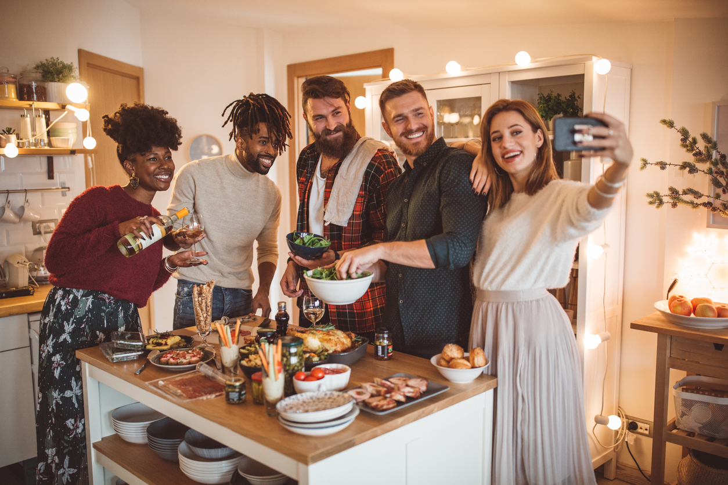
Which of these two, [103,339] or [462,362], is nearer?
[462,362]

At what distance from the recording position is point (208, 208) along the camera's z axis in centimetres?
271

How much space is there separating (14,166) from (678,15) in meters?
3.88

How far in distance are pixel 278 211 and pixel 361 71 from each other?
242 cm

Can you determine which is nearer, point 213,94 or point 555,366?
point 555,366

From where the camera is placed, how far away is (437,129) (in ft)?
11.7

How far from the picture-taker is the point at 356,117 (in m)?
5.47

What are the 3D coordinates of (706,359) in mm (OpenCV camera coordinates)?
(1528, 522, 2479)

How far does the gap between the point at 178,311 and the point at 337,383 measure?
1.40 metres

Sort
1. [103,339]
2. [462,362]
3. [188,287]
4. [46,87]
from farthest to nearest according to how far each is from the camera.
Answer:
1. [46,87]
2. [188,287]
3. [103,339]
4. [462,362]

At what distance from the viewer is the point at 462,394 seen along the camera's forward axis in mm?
1577

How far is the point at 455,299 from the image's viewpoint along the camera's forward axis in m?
1.96

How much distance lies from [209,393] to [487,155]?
3.76ft

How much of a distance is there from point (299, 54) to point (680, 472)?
3.97 meters

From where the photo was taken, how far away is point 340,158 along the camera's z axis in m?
2.50

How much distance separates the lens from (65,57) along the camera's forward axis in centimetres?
369

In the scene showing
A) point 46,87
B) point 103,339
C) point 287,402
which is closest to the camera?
point 287,402

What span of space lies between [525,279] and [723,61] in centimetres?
191

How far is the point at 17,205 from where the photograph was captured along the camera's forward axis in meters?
3.50

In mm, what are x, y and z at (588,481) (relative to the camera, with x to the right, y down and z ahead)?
(698, 743, 1721)

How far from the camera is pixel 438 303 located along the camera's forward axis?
76.6 inches

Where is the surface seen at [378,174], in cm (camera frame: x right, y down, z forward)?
(6, -29, 239)

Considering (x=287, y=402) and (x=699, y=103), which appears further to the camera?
(x=699, y=103)
